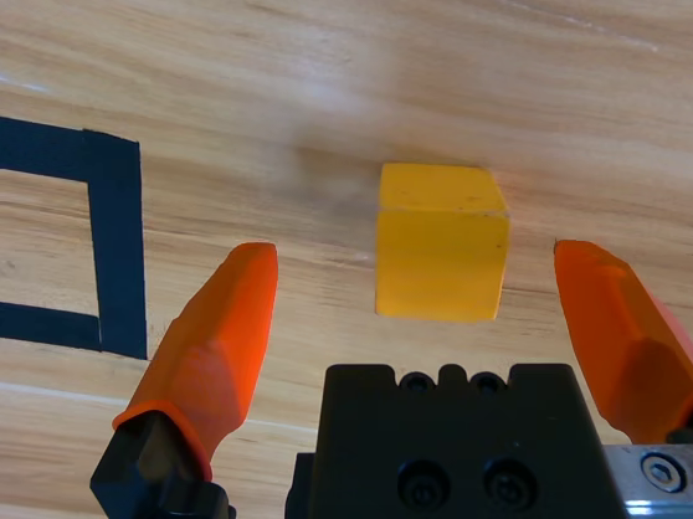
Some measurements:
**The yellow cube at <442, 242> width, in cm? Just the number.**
3.9

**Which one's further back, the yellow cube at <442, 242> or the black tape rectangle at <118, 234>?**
black tape rectangle

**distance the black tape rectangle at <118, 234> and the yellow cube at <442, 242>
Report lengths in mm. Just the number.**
131

